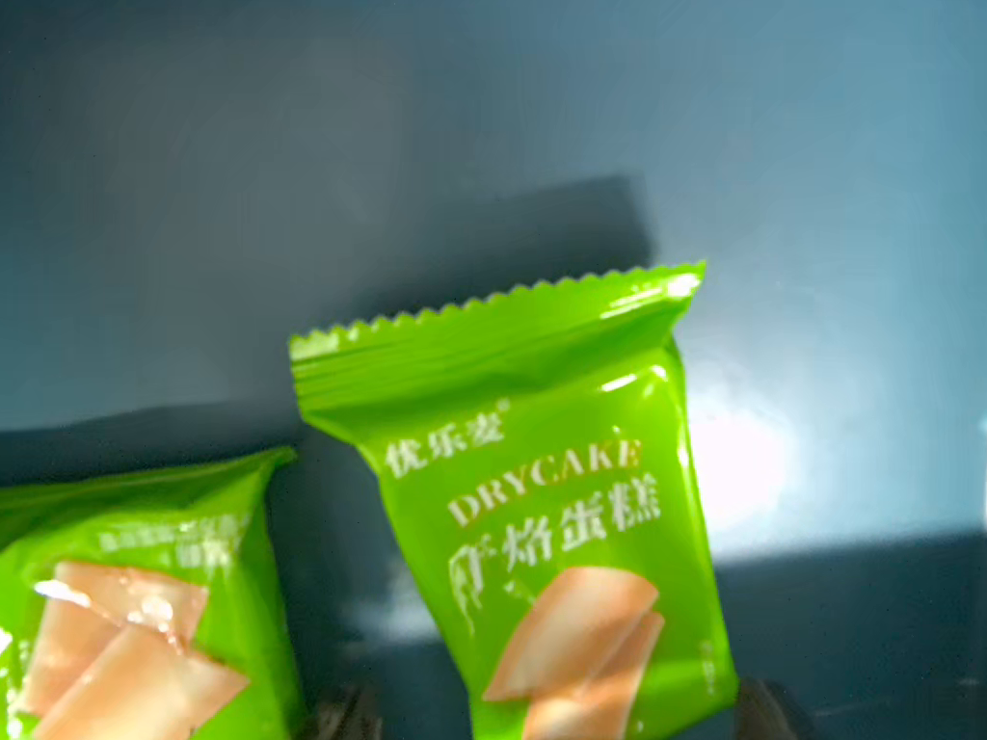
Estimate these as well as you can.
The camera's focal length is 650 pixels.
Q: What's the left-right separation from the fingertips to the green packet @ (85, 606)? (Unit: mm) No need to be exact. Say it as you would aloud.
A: Left seventy-four millimetres
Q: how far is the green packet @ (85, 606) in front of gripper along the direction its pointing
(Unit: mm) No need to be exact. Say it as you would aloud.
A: Fourteen millimetres
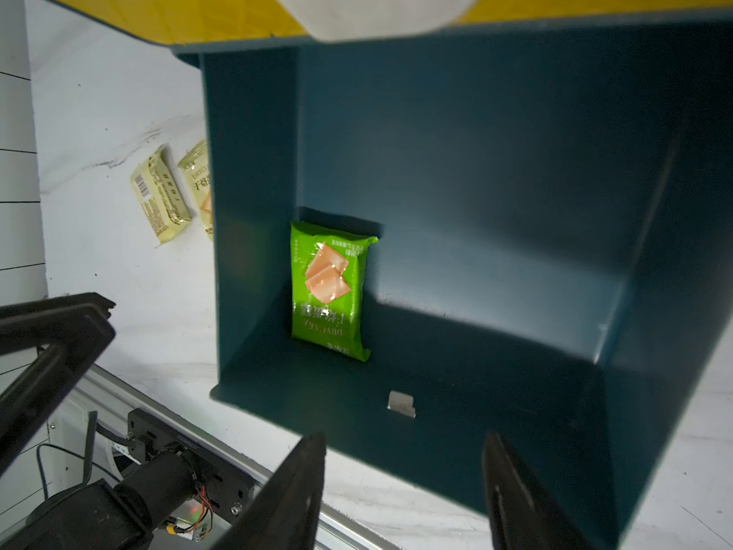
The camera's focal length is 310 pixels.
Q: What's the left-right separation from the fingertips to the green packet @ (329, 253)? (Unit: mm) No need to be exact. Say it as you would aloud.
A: Left forty-seven millimetres
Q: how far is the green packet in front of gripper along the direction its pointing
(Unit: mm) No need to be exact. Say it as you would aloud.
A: One hundred two millimetres
